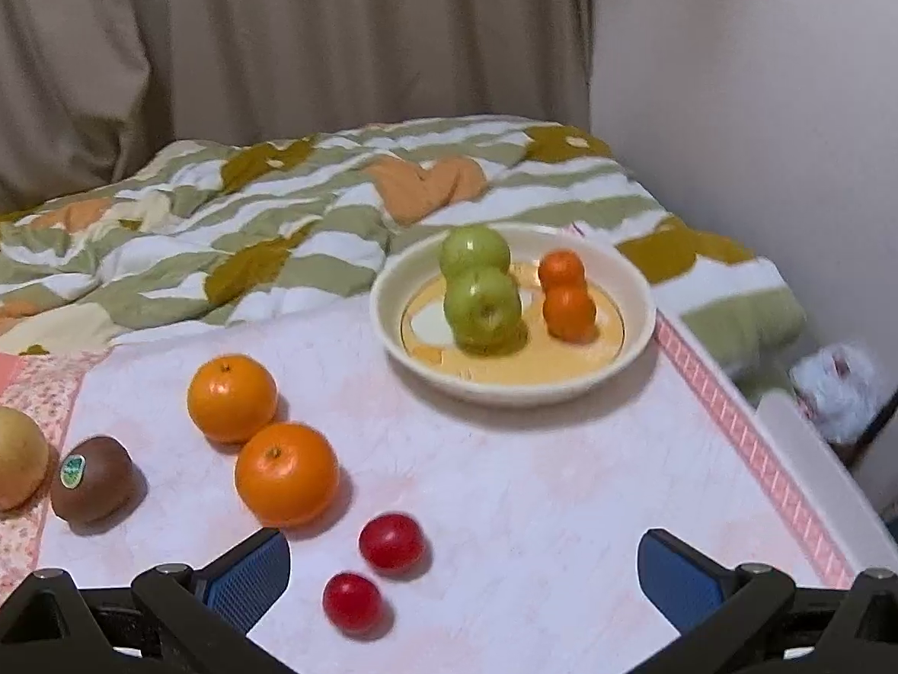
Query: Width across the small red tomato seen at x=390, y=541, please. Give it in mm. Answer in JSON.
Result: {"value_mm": 32}
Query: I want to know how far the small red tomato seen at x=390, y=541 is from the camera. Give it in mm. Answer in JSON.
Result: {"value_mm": 276}
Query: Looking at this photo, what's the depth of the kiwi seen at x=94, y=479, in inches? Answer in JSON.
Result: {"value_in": 11.5}
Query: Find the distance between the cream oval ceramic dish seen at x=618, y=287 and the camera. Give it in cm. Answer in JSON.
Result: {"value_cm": 42.7}
